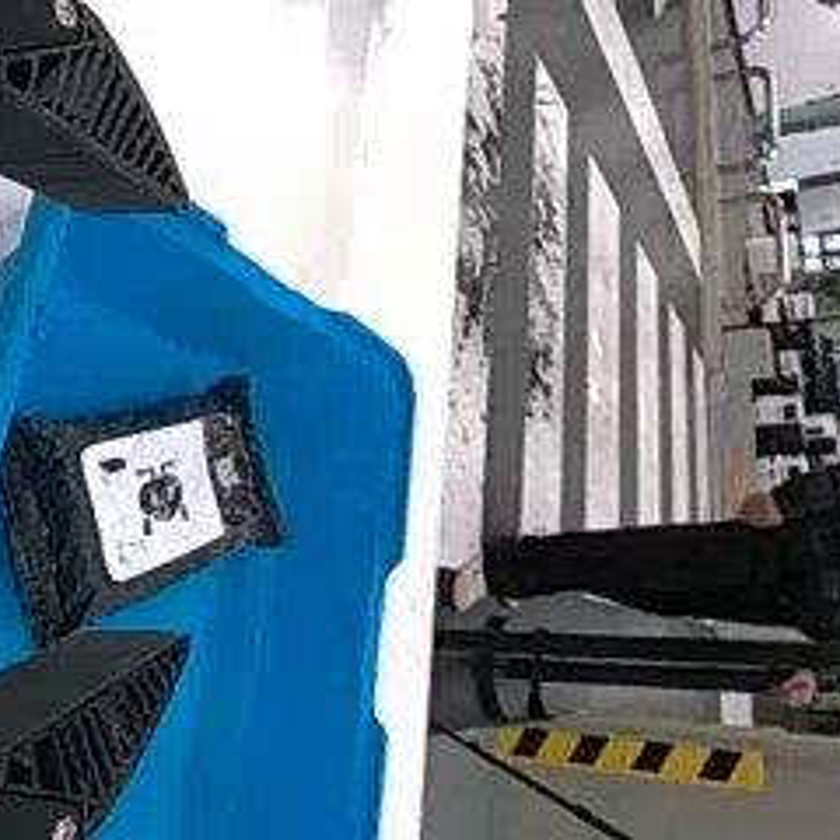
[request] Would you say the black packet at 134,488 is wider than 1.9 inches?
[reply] yes
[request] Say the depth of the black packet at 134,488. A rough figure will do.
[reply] 31 centimetres
